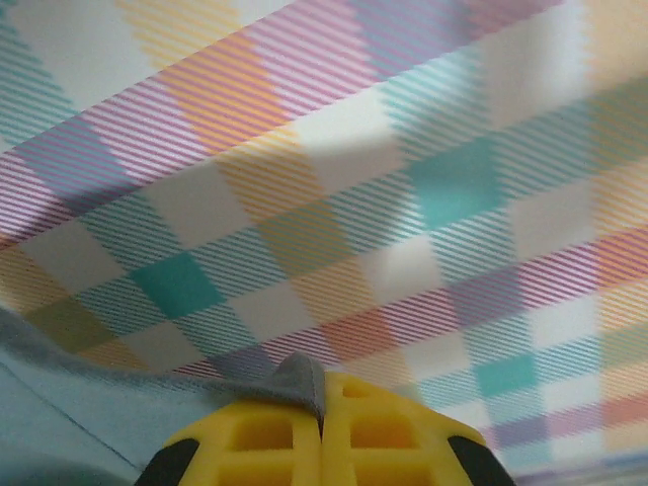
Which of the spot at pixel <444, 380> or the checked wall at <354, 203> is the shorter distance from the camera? The checked wall at <354, 203>
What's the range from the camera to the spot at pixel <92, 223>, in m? 0.444 m
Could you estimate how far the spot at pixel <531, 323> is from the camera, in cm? 53.7 cm
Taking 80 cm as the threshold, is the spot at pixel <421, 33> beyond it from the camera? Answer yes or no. No
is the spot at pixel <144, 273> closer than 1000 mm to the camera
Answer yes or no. Yes
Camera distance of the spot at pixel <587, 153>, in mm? 397 mm
